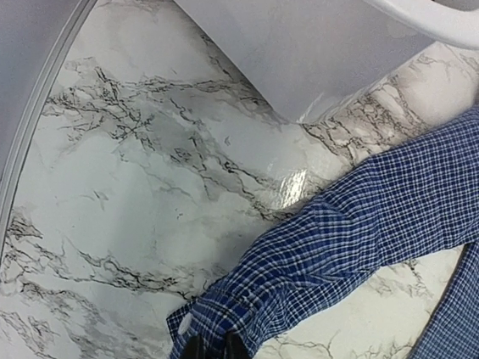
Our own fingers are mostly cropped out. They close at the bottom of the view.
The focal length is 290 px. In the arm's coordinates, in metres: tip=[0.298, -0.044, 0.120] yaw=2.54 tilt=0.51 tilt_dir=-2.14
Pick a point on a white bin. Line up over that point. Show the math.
White bin: pixel (340, 49)
Spot straight below the gripper: (219, 282)
Error right in the image ≈ 0.053 m
Error up in the image ≈ 0.113 m
Image right, in the arm's axes = (cos(yaw), sin(yaw)) = (cos(2.54), sin(2.54)) = (-0.824, 0.566)
Image up, in the arm's axes = (-sin(yaw), cos(yaw)) = (-0.566, -0.824)
Move = error right × image right + error up × image up = 0.053 × (-0.824, 0.566) + 0.113 × (-0.566, -0.824) = (-0.108, -0.063) m
Target = tip + move = (0.298, -0.044) + (-0.108, -0.063) = (0.190, -0.107) m
Distance to move = √((-0.108)² + (-0.063)²) = 0.125 m
Lined up before the move (within 0.02 m)? 0.125 ≥ 0.02, so no
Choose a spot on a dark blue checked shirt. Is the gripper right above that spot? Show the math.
Dark blue checked shirt: pixel (406, 205)
Spot straight below the gripper: (219, 282)
Error right in the image ≈ 0.151 m
Error up in the image ≈ 0.052 m
Image right, in the arm's axes = (cos(yaw), sin(yaw)) = (cos(2.54), sin(2.54)) = (-0.824, 0.566)
Image up, in the arm's axes = (-sin(yaw), cos(yaw)) = (-0.566, -0.824)
Move = error right × image right + error up × image up = 0.151 × (-0.824, 0.566) + 0.052 × (-0.566, -0.824) = (-0.154, 0.043) m
Target = tip + move = (0.298, -0.044) + (-0.154, 0.043) = (0.144, -0.001) m
Distance to move = √((-0.154)² + 0.043²) = 0.160 m
Lined up (within 0.02 m)? 0.160 ≥ 0.02, so no
